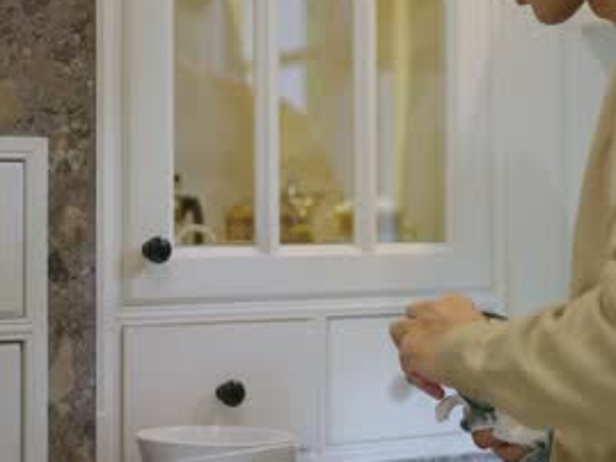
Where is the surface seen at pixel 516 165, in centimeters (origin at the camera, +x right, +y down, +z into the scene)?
(31, -10, 244)

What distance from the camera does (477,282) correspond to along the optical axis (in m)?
2.42

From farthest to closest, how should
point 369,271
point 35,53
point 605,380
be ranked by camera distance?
point 369,271 → point 35,53 → point 605,380

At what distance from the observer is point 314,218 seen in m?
2.32

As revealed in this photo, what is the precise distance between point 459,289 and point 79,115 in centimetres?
70

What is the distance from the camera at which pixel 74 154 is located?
6.41ft

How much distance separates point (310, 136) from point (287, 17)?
17 cm

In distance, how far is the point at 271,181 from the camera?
7.30 feet

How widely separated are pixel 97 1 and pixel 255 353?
1.67 feet

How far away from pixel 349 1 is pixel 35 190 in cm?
62

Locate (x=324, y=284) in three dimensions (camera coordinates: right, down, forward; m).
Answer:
(0.02, 0.07, 2.26)

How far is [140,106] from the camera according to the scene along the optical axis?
6.96 feet

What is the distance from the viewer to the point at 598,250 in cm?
112

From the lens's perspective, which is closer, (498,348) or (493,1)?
(498,348)

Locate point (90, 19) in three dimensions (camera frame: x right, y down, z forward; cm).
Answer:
(-26, -25, 197)

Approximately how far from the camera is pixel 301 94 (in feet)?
7.65

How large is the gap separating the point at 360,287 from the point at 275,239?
15 cm

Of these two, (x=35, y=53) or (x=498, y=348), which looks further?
(x=35, y=53)

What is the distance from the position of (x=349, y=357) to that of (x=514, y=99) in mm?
476

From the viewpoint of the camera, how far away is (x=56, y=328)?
1.94m

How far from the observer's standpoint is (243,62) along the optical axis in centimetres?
226

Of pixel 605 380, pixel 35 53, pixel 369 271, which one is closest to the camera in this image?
pixel 605 380
